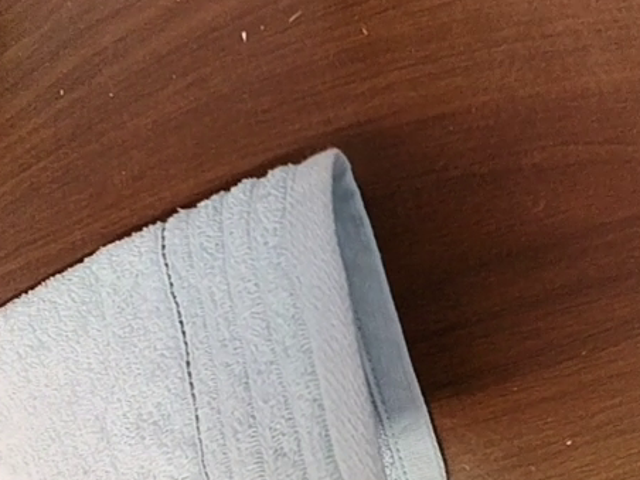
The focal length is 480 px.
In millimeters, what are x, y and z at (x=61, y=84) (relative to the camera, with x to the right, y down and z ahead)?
(-139, -84, 224)

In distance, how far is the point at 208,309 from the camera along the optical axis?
0.532 feet

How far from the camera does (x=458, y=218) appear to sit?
163 mm

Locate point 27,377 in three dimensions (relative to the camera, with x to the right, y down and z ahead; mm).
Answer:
(-135, 59, 186)

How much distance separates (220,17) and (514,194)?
149 mm

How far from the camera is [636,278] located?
0.143m

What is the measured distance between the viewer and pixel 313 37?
188 mm

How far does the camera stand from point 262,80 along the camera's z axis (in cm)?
19.0

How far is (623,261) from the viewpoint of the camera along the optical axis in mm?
145

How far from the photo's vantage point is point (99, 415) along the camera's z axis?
0.173 meters

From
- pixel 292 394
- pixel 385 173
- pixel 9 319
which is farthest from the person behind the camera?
pixel 9 319

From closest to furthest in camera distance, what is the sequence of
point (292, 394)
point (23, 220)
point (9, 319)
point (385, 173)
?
point (292, 394)
point (385, 173)
point (9, 319)
point (23, 220)

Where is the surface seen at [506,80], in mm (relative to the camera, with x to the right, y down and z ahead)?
(69, -61, 165)

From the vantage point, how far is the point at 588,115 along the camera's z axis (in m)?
0.155

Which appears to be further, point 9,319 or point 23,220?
point 23,220

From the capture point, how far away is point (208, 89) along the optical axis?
197 millimetres

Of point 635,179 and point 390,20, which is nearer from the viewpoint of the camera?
point 635,179

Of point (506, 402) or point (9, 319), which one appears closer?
point (506, 402)

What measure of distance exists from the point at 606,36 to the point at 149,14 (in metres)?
0.209

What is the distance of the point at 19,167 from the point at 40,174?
2.0 centimetres

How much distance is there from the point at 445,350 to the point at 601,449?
69 mm

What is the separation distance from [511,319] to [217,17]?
0.586 feet

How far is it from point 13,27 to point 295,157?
22.7 centimetres
